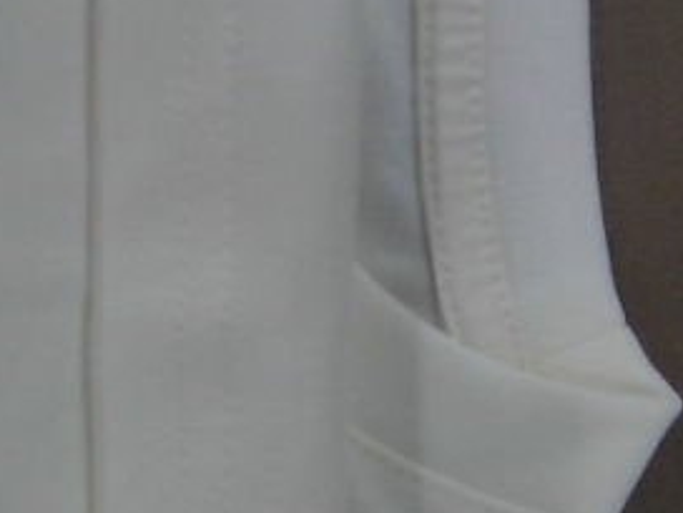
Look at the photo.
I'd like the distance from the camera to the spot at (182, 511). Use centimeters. 16.5
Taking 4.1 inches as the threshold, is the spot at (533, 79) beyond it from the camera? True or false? True
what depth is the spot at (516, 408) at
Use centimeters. 17.6
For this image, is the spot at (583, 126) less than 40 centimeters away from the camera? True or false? True
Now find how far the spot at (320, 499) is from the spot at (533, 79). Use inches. 2.8
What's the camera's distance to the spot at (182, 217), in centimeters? 16.8
